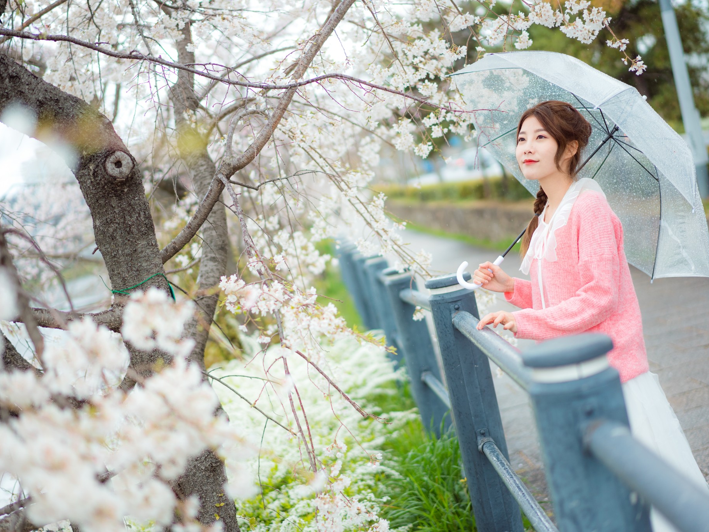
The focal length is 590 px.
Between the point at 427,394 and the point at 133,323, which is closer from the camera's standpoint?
the point at 133,323

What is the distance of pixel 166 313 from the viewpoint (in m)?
1.21

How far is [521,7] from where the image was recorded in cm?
857

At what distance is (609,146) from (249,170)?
10.6ft

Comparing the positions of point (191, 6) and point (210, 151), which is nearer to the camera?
point (191, 6)

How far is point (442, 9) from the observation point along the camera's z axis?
9.79 feet

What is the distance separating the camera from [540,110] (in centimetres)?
201

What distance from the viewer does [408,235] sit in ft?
52.8

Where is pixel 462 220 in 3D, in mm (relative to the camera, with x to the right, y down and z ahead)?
(2356, -994, 12869)

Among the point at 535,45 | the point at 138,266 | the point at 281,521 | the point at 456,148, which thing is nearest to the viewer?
the point at 138,266

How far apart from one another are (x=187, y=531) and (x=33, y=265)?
18.7 feet

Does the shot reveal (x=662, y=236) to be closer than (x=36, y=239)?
Yes

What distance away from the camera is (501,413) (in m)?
3.87

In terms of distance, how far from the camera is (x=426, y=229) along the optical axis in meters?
16.3

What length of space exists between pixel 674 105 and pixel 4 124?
9329 millimetres

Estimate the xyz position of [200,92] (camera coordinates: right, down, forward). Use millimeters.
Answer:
(-801, -897, 3062)

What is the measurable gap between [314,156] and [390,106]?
61 centimetres

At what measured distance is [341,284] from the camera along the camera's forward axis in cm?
1114

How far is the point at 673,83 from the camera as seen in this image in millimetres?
8776

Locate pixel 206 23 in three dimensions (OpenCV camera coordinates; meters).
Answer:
(-0.71, -1.16, 2.84)

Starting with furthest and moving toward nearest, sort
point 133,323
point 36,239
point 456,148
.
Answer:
point 456,148
point 36,239
point 133,323

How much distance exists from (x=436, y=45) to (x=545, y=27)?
311 inches

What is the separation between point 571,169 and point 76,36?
2.50 meters
